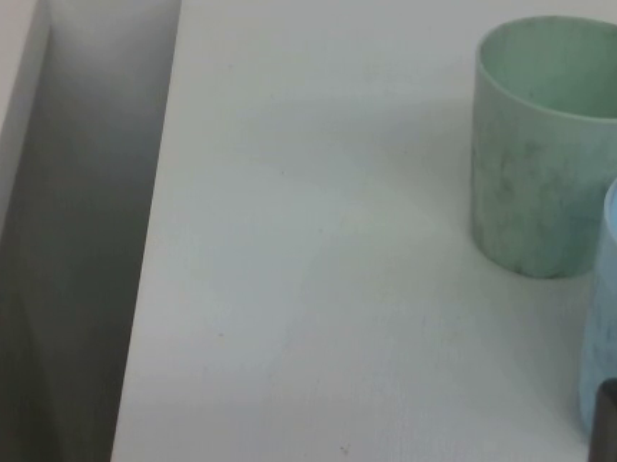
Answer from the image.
The spot at pixel <487, 159> is at a depth of 345 mm.
The range from the camera to the spot at pixel <405, 354> is 335 mm.
Along the camera's viewing axis, the spot at pixel <278, 120> is 469 mm out.
Depth-wise, of the spot at pixel <265, 438> and the spot at pixel <116, 162>, the nearer is the spot at pixel <265, 438>.
Relative to the camera, the spot at pixel <224, 265> sits at a depth of 375 mm.
